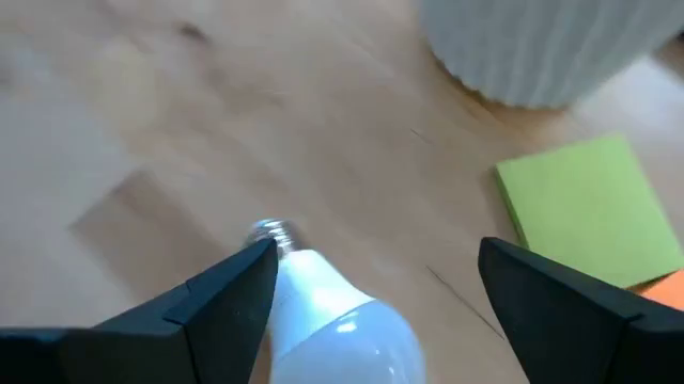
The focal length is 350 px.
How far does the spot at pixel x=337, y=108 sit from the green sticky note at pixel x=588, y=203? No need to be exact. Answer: 0.14 meters
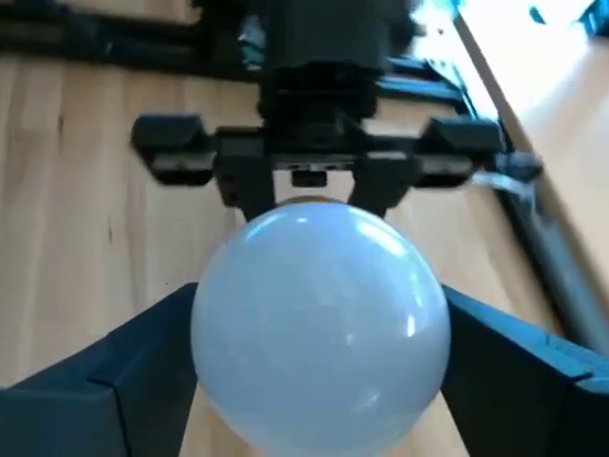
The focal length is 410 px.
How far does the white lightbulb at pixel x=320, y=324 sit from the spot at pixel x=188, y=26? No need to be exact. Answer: 0.53 meters
